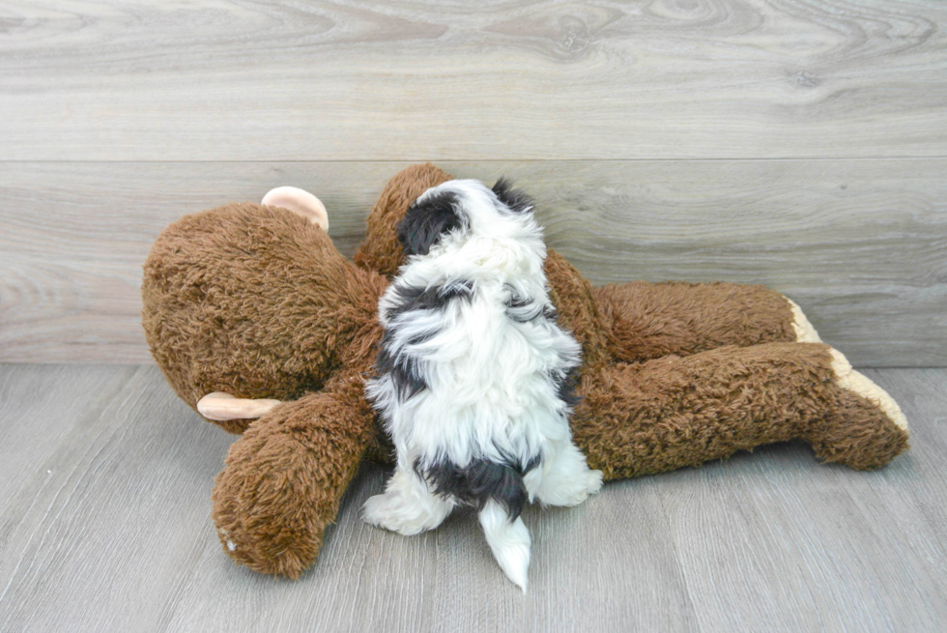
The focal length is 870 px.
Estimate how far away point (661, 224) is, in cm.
74.2
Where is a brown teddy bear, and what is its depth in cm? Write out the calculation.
Pixel: (322, 350)
Opposite edges: (148, 338), (902, 414)
Apparent size = sqrt((902 - 148)**2 + (414 - 338)**2) = 758 px
Physical size ~ 56.0 cm
Depth = focal length * physical size / apparent size = 870 * 56.0 / 758 = 64.3 cm
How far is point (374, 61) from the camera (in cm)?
68.5
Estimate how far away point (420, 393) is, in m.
0.574
